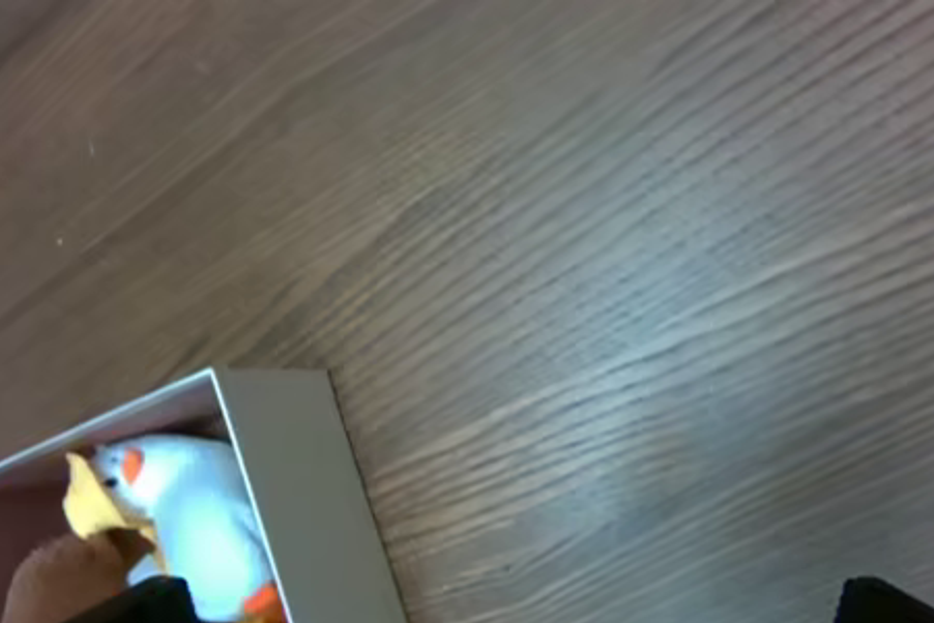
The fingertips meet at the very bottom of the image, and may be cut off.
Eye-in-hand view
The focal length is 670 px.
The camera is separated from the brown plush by 338 millimeters.
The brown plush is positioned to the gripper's left.
